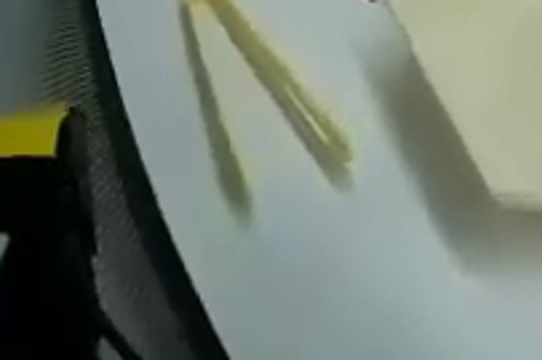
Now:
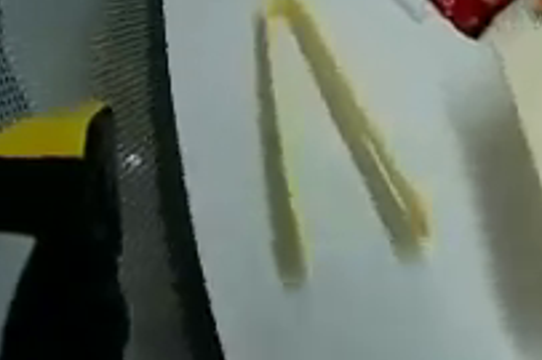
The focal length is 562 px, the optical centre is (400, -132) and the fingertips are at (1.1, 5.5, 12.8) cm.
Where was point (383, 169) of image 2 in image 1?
[307, 114]
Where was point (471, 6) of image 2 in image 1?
out of view
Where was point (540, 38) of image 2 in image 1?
out of view
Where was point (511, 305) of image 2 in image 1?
[435, 212]
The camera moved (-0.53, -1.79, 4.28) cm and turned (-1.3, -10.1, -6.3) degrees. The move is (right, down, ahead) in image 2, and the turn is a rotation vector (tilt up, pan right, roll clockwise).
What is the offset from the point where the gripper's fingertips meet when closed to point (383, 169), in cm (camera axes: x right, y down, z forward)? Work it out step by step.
Same point in image 1: (307, 114)
Lens distortion: too large to triangulate
Depth by eye ≈ 20.3 cm
Right of the camera ≈ -0.7 cm
Down from the camera ≈ 12.1 cm
Offset = (right, down, depth) - fingertips = (-0.7, 12.1, 20.3) - (1.1, 5.5, 12.8) = (-1.8, 6.6, 7.5) cm
Between the fingers? no
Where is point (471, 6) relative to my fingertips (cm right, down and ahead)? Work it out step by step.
Same point in image 1: out of view, so can't triangulate
Depth by eye ≈ 28.3 cm
Right of the camera ≈ 3.6 cm
Down from the camera ≈ 7.1 cm
Offset = (right, down, depth) - fingertips = (3.6, 7.1, 28.3) - (1.1, 5.5, 12.8) = (2.5, 1.6, 15.5) cm
Between the fingers? no
